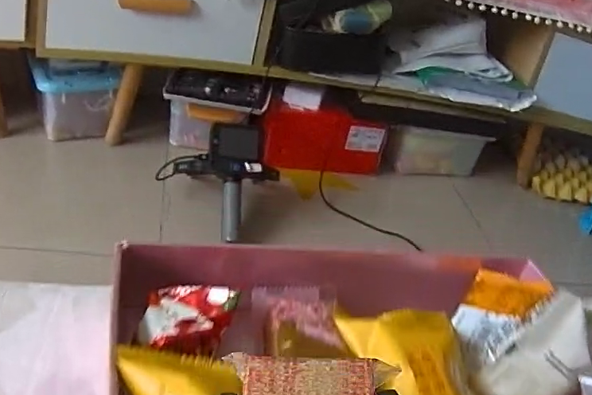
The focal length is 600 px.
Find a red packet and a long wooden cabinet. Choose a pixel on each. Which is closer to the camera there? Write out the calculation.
Red packet: pixel (185, 317), depth ≈ 26.6 cm
Long wooden cabinet: pixel (153, 6), depth ≈ 87.7 cm
Comparison: 26.6 < 87.7
Closer to the camera: red packet
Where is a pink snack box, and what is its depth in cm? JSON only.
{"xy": [232, 261], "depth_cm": 31.0}
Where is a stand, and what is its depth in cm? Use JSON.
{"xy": [232, 174], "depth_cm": 89.4}
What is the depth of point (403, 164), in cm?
120.7
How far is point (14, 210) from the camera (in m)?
0.868
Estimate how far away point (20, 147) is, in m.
0.998
